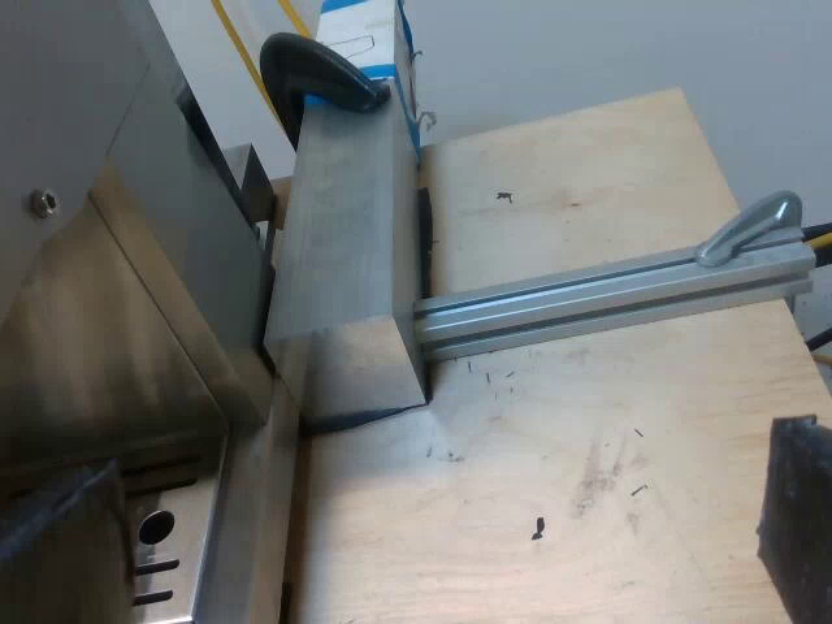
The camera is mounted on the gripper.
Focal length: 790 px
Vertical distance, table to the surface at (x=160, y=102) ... 20.3 cm
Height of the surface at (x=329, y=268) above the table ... 8.1 cm
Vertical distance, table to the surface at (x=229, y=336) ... 10.5 cm
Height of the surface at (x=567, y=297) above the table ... 2.9 cm
